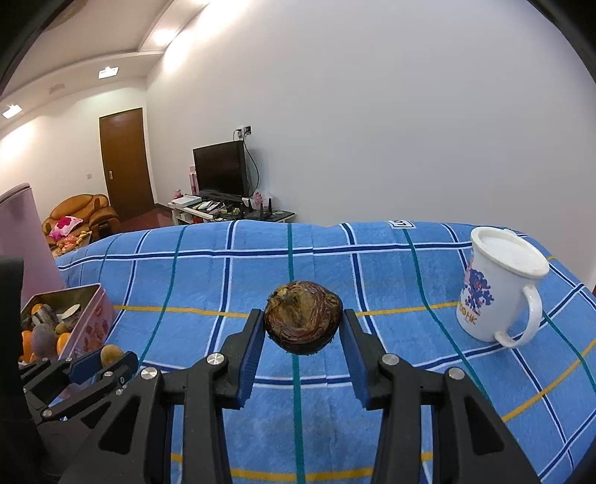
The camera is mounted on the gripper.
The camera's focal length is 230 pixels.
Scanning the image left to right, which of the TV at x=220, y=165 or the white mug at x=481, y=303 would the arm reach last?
the white mug
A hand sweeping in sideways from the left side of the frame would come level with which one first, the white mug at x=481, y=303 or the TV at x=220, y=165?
the TV
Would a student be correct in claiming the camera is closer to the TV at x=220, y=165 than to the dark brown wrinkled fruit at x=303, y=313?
no
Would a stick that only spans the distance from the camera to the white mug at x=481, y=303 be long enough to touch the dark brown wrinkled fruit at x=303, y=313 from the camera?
yes
